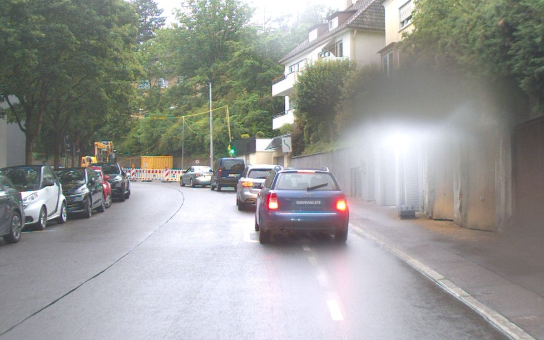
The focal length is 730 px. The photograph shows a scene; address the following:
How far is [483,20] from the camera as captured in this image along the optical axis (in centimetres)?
1133

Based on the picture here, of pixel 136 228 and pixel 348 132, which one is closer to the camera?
pixel 136 228

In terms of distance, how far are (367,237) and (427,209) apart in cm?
524

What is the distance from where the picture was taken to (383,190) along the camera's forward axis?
2610cm

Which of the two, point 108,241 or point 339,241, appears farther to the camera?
point 108,241

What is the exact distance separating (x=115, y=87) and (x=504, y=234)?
74.6 ft

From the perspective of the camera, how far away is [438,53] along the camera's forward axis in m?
15.6

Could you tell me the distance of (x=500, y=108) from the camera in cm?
1208

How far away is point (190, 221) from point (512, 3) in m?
11.2

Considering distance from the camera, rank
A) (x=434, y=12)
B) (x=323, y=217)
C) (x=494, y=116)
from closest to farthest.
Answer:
(x=323, y=217) → (x=494, y=116) → (x=434, y=12)

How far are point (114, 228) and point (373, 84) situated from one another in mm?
21079

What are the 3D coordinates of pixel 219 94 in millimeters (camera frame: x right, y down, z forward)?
(-5360, -7360, 75535)

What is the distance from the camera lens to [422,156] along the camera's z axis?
68.3 ft

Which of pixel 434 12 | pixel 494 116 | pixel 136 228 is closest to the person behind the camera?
pixel 494 116

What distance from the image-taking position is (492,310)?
7.64 metres

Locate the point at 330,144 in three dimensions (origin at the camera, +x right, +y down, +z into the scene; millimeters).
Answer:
(3067, -1272, 38344)

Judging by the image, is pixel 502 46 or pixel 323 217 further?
pixel 323 217

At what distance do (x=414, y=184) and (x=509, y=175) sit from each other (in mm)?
8372

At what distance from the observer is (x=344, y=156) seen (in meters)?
33.2

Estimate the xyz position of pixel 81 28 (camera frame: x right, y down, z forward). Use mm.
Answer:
(-5531, -3921, 21849)

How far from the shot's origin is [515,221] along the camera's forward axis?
13587mm

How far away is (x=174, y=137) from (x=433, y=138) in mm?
55999

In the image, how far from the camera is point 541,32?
944cm
